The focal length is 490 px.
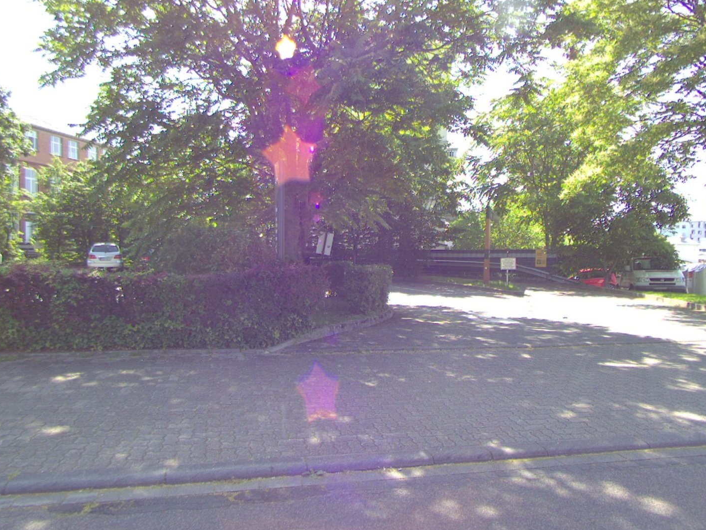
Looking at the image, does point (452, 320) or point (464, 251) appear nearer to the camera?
point (452, 320)

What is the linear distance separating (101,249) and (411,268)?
16124mm

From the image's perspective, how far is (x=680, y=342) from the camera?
8.60 metres

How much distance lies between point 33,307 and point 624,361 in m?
8.01

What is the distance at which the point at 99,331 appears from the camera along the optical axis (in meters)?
6.30

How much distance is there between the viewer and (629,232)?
20.7 m

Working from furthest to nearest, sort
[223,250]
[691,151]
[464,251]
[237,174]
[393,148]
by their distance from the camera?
1. [464,251]
2. [691,151]
3. [237,174]
4. [393,148]
5. [223,250]

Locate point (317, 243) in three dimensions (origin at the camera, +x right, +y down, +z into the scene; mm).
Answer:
(-1018, -585, 13629)

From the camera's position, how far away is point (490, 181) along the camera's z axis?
26502 millimetres

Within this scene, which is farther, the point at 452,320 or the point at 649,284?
the point at 649,284

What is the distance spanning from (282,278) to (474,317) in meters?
5.39

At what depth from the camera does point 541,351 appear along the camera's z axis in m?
7.56

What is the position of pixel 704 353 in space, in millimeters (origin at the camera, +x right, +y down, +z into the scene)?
(5357, 1305, 7843)

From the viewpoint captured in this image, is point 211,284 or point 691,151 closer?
point 211,284

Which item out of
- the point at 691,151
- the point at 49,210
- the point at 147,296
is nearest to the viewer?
the point at 147,296

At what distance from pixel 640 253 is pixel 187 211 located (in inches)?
761

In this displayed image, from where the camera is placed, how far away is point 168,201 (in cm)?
1170

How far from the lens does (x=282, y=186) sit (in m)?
10.3

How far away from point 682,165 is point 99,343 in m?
16.1

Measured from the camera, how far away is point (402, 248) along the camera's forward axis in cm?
2468

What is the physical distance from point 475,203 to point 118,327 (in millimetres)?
29616

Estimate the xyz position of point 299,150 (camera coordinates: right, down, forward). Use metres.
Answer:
(-1.32, -2.69, 11.93)

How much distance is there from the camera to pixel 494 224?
31934mm
